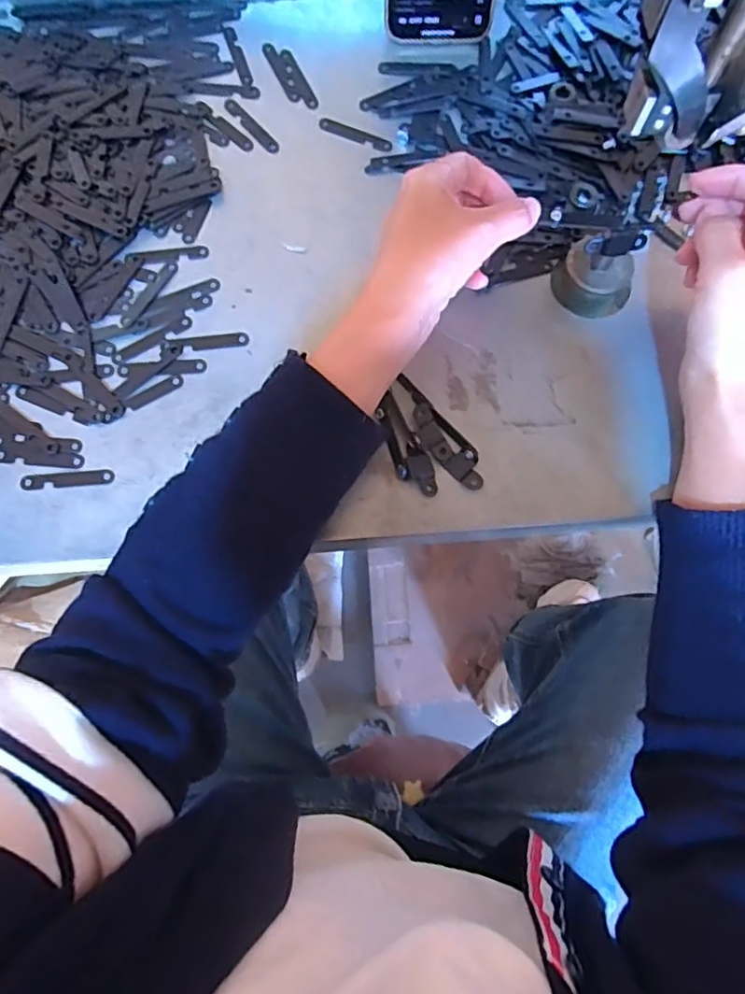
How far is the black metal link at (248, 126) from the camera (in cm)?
40.1
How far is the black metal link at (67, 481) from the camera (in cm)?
34.3
